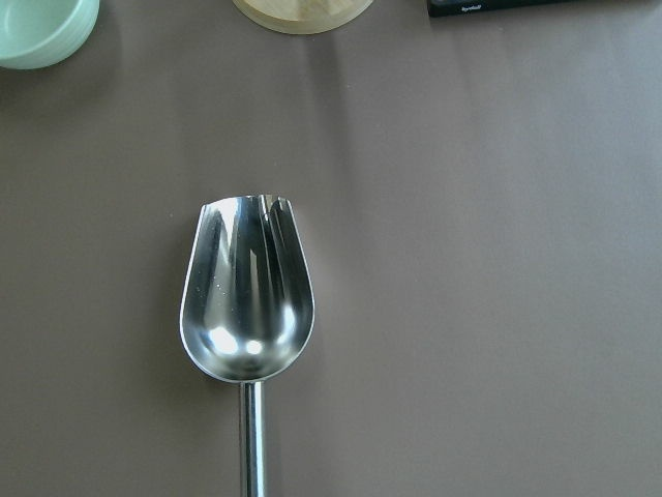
Could you estimate how far the scoop is from the camera? Answer in cm. Answer in JSON.
Answer: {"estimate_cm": 35.4}
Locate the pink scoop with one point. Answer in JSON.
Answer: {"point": null}
